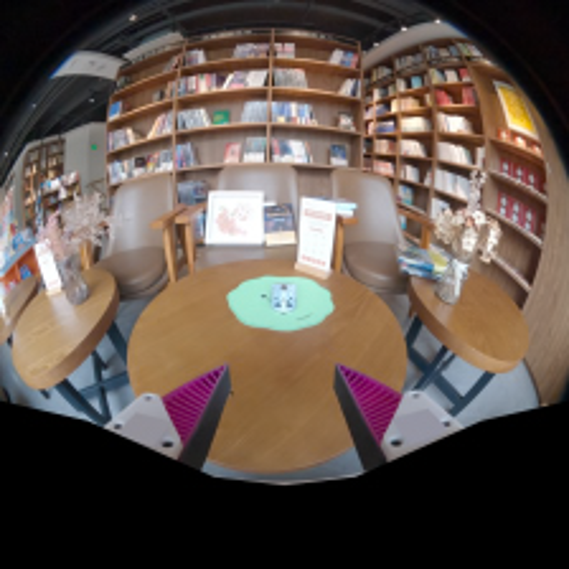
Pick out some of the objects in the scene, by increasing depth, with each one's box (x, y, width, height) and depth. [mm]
round wooden side table: [127, 259, 279, 213], 292 mm
green placemat: [226, 277, 109, 56], 525 mm
glass vase: [434, 257, 36, 48], 529 mm
white sign stand: [295, 198, 40, 81], 576 mm
brown leather chair: [94, 175, 89, 125], 980 mm
framed picture: [206, 191, 58, 53], 1086 mm
dark book: [264, 203, 33, 43], 1106 mm
brown leather chair: [196, 163, 101, 106], 1133 mm
brown leather chair: [330, 168, 76, 127], 1155 mm
dark book: [330, 145, 18, 20], 1891 mm

